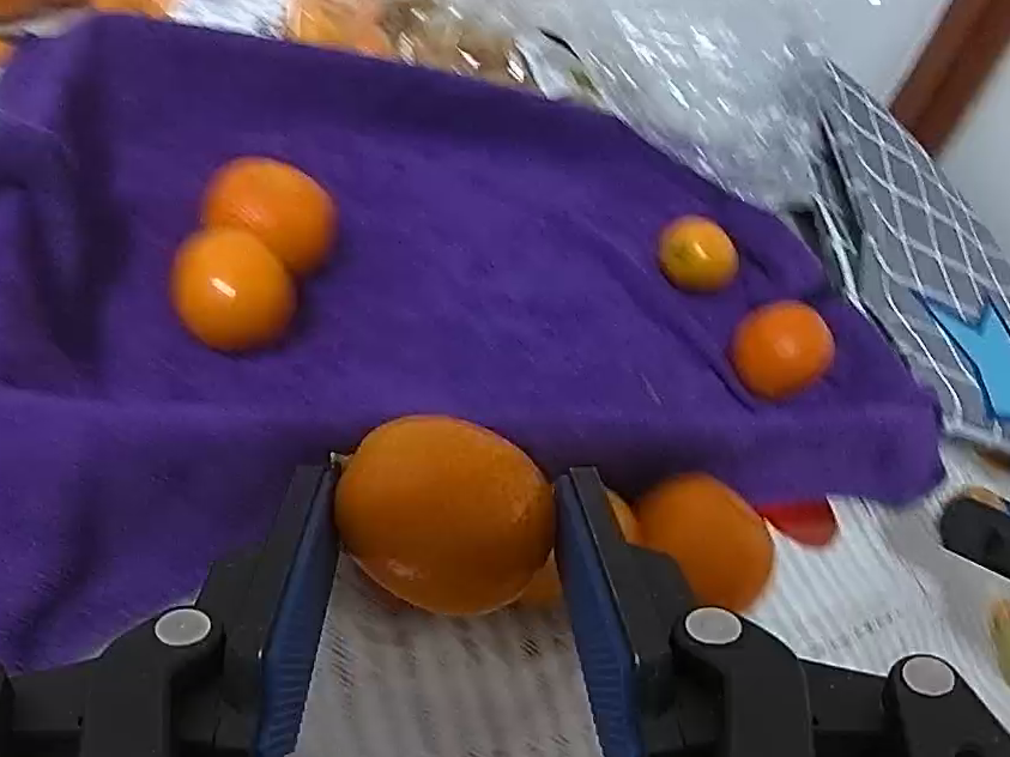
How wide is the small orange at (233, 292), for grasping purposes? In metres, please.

0.033

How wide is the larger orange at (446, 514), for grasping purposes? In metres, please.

0.035

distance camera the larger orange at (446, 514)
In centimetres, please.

10.9

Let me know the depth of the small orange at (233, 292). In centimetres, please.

18.5

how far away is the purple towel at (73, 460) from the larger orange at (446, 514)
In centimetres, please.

7.0

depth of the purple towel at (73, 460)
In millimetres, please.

122

